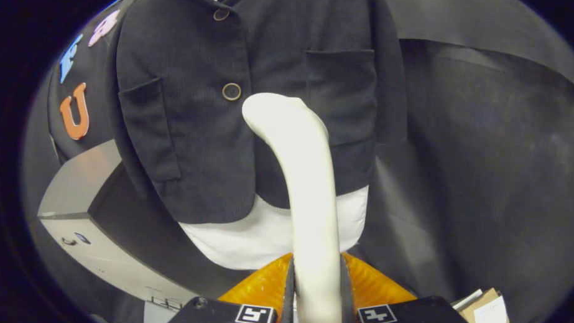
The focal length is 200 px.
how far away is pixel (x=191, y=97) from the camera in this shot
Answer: 8.3 inches.
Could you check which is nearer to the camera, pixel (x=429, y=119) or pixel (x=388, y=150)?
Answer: Pixel (x=429, y=119) is the nearer one.
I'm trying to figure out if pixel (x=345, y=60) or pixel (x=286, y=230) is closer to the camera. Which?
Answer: Pixel (x=345, y=60) is in front.
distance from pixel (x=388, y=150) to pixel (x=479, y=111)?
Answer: I get 16.3 inches.
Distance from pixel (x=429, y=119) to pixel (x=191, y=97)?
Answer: I'd say 21.3 inches.
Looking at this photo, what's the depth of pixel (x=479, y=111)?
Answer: Roughly 10.4 inches from the viewpoint.
